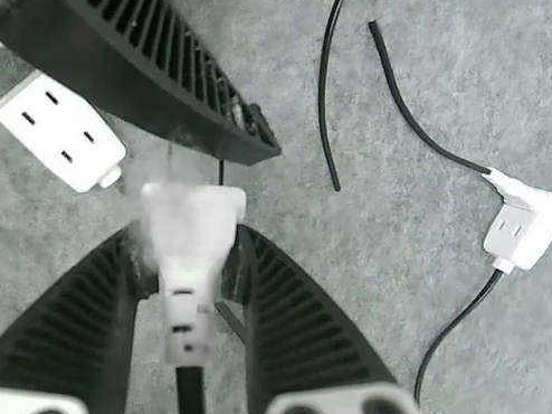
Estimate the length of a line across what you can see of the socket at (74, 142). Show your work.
Actual size ≈ 5.8 cm
Endpoints: (17, 85), (113, 182)
Size in the image = sqrt((113 - 17)^2 + (182 - 85)^2) = 136 px
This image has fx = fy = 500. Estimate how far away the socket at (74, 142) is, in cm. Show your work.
Depth = focal length * actual size / size in the image = 500 * 5.8 / 136 = 21.3 cm
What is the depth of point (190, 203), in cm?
11.8
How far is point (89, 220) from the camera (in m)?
0.24
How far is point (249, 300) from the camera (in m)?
0.11
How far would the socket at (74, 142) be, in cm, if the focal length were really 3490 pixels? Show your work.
Depth = focal length * actual size / size in the image = 3490 * 5.8 / 136 = 148.8 cm
